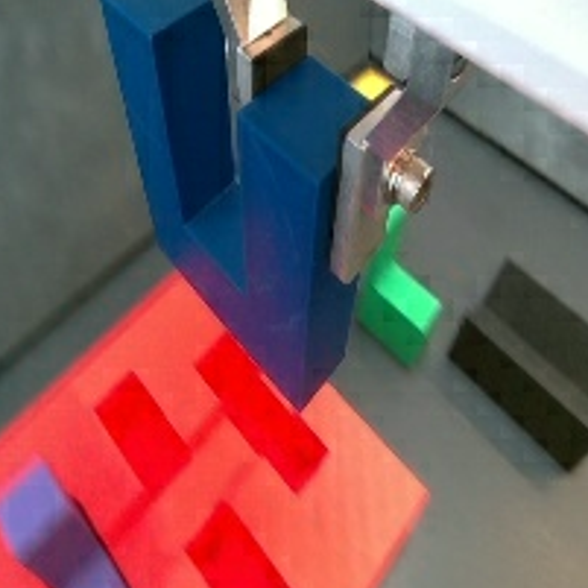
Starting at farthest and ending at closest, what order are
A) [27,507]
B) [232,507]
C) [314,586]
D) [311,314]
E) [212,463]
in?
[212,463], [232,507], [314,586], [27,507], [311,314]

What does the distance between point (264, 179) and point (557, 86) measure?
0.280ft

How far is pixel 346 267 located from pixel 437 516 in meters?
0.272

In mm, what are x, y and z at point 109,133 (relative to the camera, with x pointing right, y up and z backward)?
(-178, 116, -436)

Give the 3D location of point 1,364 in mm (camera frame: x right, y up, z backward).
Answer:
(-258, -46, -393)

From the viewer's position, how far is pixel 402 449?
379 mm

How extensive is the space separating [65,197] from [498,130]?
1.592 feet

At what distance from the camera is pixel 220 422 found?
1.090ft

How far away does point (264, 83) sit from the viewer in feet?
0.449

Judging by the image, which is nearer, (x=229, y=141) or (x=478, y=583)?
(x=229, y=141)

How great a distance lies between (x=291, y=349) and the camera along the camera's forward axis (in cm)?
17.7

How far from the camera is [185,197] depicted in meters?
0.198

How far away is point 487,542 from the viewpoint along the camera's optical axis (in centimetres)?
34.7

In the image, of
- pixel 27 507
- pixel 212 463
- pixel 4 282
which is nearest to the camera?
pixel 27 507

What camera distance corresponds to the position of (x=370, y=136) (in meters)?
0.114

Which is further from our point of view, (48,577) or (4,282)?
(4,282)

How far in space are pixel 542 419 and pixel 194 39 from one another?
0.345 m

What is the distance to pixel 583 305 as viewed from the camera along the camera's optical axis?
45.6cm

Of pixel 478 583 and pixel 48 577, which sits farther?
pixel 478 583

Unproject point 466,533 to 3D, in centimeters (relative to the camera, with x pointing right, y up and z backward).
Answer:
(13.2, -13.7, -34.9)

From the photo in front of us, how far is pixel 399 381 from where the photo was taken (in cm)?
40.8

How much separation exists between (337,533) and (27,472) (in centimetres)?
18.6

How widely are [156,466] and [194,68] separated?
0.219m
